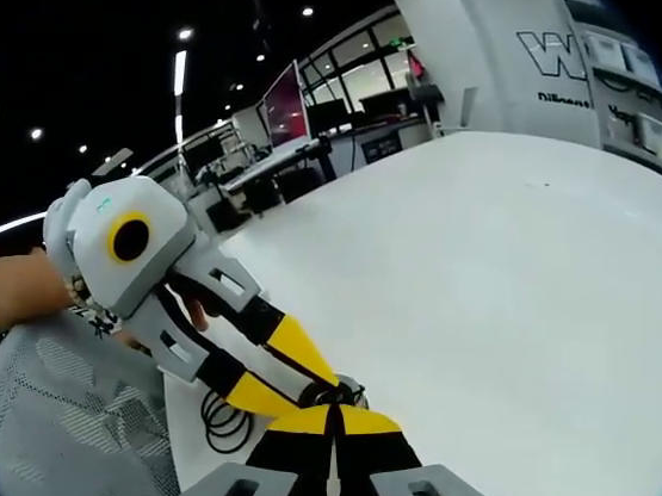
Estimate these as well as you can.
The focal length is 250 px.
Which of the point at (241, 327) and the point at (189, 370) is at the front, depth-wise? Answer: the point at (189, 370)
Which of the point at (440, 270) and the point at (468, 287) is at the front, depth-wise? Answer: the point at (468, 287)
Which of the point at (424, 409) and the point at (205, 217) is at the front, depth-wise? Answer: the point at (424, 409)
